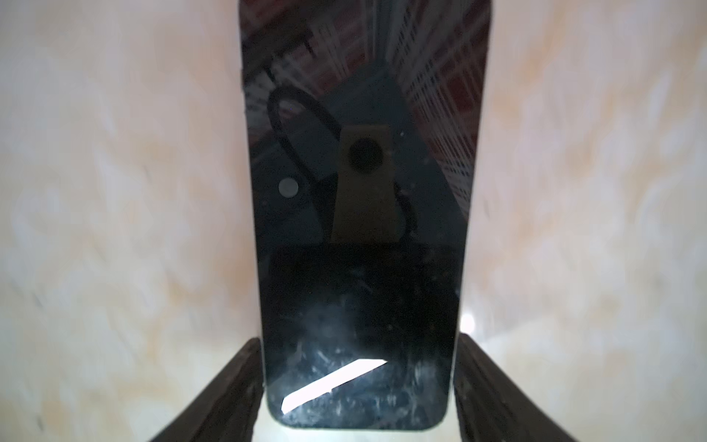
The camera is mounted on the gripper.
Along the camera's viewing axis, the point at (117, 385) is 10.5 cm out.
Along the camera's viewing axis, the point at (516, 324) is 9.6 cm out.
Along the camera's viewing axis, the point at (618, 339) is 9.7 cm out.
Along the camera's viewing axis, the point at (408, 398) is 9.1 cm out.
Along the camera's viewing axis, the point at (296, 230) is 8.1 cm out.
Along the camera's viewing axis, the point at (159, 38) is 7.9 cm out.
